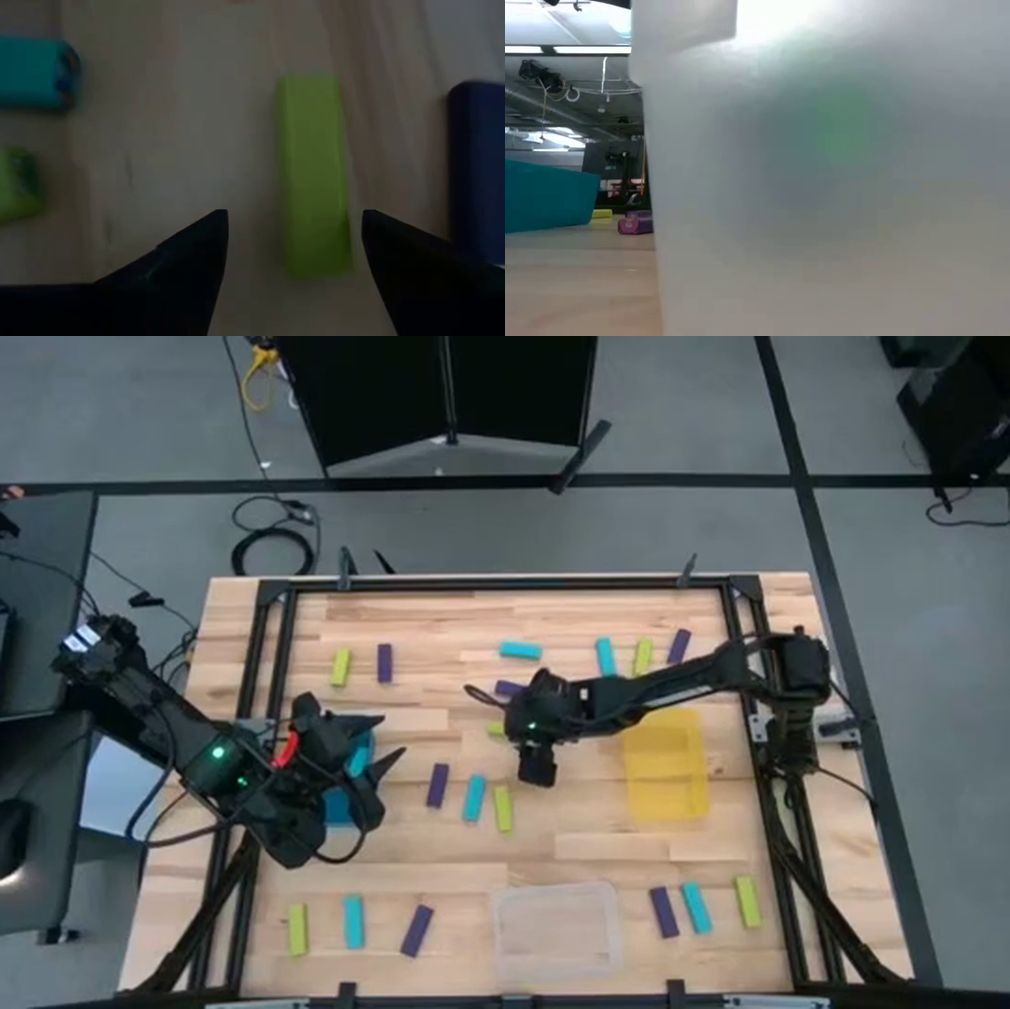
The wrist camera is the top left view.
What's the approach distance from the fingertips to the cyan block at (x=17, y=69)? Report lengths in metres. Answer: Still 0.02 m.
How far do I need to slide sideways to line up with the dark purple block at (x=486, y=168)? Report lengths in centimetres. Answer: Just about 8 cm right.
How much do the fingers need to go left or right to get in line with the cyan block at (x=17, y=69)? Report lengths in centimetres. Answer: 10 cm left or so.
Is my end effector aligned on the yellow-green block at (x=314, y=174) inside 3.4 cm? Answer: Yes.
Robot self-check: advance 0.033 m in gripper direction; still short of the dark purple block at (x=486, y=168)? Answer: No.
